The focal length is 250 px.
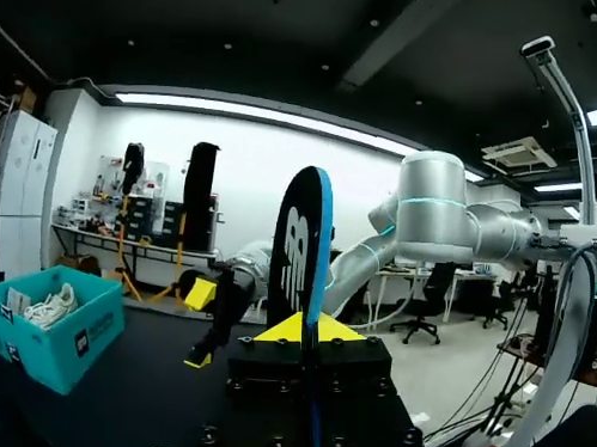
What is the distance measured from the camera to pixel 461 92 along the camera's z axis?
8.307ft

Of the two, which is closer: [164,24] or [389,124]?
[164,24]

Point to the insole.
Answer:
(297,243)

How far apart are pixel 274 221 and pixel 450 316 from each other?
3200 millimetres

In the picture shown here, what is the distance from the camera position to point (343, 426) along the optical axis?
0.053 meters

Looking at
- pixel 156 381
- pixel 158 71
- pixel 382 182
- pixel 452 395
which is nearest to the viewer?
pixel 156 381

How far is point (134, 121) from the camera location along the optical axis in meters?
2.844

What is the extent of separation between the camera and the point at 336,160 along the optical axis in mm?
3491

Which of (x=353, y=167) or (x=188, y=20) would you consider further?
(x=353, y=167)

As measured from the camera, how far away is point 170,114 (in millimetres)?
2977

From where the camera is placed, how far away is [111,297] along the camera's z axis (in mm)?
548

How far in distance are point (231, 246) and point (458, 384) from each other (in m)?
2.904

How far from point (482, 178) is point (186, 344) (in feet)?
16.252

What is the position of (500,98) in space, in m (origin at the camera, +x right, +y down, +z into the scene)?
(2.661, -1.663, 2.242)

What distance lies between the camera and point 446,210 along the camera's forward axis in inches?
13.35

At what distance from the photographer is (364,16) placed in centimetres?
185.1

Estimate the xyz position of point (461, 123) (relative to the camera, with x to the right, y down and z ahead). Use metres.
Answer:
(2.647, -1.638, 3.284)

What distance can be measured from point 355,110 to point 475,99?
176.6cm
